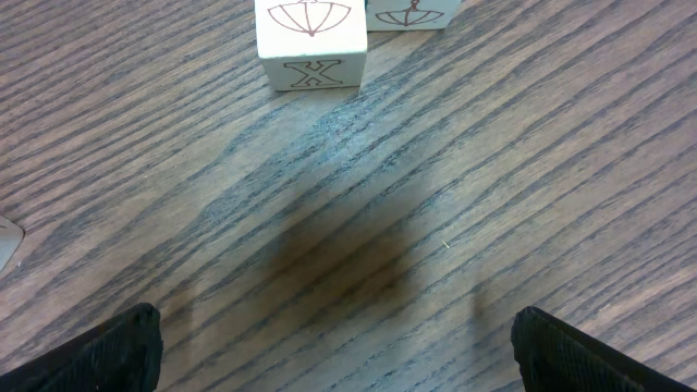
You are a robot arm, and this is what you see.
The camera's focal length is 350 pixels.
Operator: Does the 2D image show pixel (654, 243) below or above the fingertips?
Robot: above
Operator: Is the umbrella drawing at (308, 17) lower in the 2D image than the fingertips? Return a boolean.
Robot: false
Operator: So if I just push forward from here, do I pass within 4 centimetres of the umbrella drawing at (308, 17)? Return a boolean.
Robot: false
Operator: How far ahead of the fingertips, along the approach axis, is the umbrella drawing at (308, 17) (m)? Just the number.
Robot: 0.033
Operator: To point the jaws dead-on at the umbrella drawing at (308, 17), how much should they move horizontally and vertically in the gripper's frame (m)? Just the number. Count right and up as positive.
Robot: [-0.010, 0.075]
